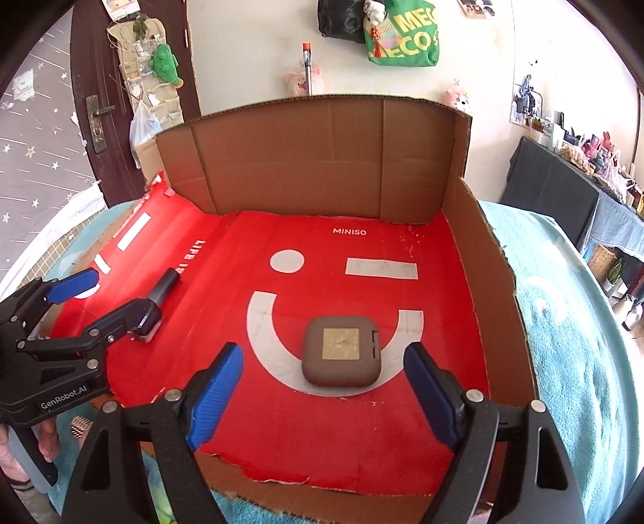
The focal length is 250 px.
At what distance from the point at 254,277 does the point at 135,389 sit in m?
0.146

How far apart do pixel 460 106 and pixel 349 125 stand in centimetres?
108.9

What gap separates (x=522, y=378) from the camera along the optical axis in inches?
2.93

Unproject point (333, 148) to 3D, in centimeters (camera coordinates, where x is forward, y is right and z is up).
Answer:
(21.8, 1.1, 12.9)

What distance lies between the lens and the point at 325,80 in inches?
36.04

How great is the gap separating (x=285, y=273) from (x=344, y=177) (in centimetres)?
11.6

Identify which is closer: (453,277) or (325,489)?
(325,489)

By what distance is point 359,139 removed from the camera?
206 millimetres

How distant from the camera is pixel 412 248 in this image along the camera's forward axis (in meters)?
0.234

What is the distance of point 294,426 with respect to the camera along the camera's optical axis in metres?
0.130

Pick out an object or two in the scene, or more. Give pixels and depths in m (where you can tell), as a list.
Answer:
- bottle (161, 294): 0.191 m
- teal blanket (572, 323)
- gold label (341, 350): 0.145 m

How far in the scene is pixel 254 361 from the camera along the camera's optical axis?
0.529 ft

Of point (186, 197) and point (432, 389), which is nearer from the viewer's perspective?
point (432, 389)

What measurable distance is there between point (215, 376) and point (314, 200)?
225 millimetres

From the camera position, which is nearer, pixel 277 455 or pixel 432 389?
pixel 432 389

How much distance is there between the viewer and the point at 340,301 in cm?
19.7

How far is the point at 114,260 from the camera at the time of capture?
208 mm

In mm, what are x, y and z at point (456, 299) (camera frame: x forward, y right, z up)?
(166, 101, -14)
